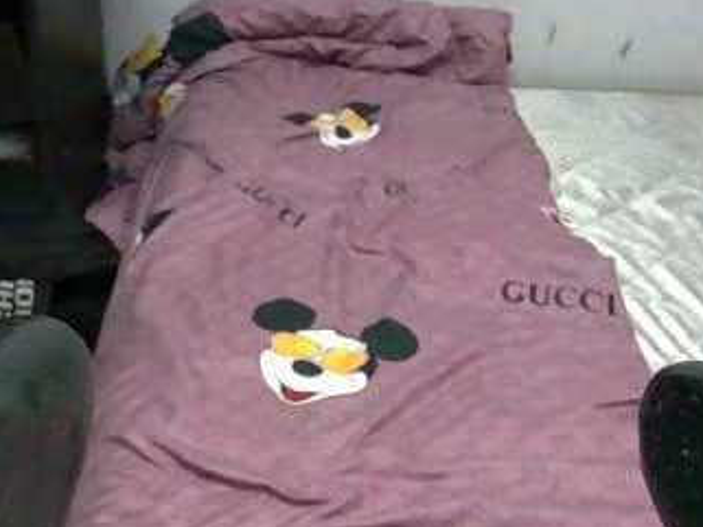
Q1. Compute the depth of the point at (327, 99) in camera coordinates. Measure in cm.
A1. ~115.8 centimetres

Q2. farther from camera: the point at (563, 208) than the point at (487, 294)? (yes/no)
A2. yes

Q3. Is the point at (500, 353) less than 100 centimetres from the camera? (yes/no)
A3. yes

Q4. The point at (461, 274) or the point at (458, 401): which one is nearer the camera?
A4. the point at (458, 401)

